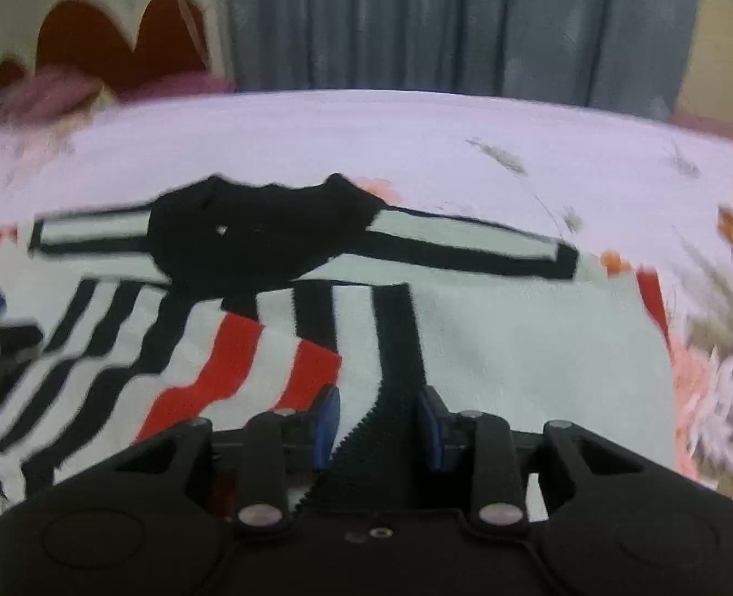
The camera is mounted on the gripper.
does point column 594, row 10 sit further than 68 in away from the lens No
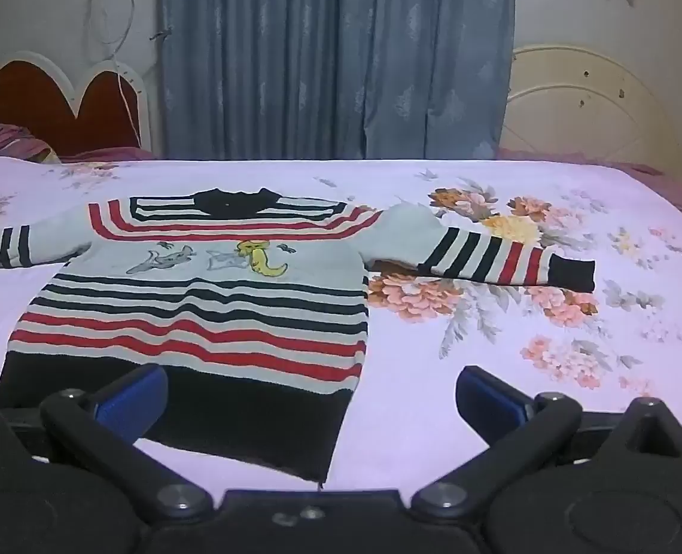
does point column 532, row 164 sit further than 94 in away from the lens No
